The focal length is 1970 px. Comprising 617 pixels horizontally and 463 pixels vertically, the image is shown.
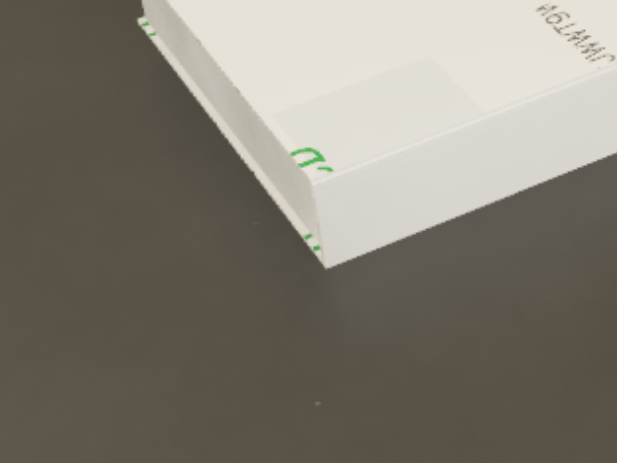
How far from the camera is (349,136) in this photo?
462 millimetres

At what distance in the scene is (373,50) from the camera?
48.8 centimetres

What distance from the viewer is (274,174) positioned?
0.487m

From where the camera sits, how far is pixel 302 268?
0.468 m

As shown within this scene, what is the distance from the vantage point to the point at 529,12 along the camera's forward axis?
49.2 centimetres
